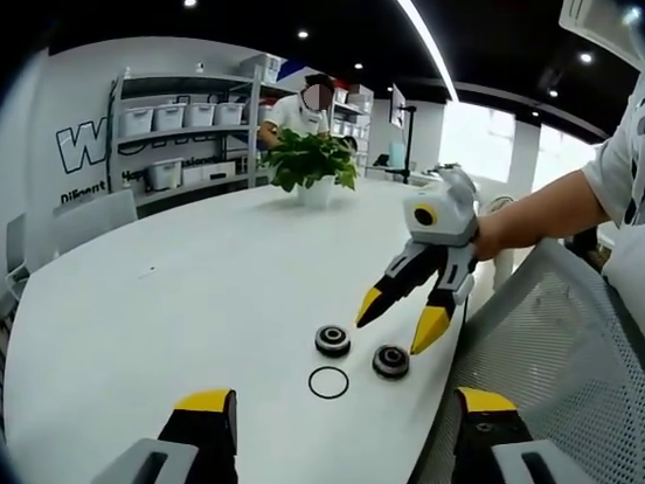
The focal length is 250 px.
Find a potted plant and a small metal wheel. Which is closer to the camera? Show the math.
Potted plant: at (311, 164), depth ≈ 81.5 cm
Small metal wheel: at (332, 339), depth ≈ 28.5 cm
Compare the depths: 28.5 < 81.5
Closer: small metal wheel
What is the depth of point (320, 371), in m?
0.267
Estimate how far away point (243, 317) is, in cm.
33.3
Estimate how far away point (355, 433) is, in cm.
20.3
